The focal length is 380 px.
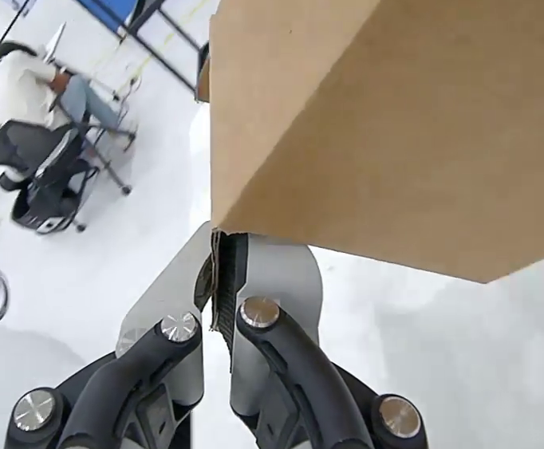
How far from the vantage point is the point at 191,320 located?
84 millimetres

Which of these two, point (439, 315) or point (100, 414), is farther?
point (439, 315)

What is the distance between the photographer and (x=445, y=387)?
21.8 centimetres

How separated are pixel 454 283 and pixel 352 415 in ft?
0.653

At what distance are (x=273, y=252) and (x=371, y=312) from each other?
184 mm

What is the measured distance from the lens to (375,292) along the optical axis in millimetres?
272

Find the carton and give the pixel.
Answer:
(422, 43)

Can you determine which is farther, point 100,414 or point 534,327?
point 534,327

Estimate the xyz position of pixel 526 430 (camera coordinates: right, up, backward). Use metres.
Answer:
(0.120, -0.099, -0.188)

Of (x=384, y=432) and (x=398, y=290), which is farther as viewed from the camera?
(x=398, y=290)

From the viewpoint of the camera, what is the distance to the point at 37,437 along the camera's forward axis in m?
0.063

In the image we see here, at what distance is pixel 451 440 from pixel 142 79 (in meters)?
3.384

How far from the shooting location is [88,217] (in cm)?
236.5

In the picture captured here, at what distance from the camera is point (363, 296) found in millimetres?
276

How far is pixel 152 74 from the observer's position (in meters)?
2.936

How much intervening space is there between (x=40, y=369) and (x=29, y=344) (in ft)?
0.089

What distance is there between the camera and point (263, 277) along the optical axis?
9.9cm

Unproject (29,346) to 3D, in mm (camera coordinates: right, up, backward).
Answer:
(-226, -115, -328)
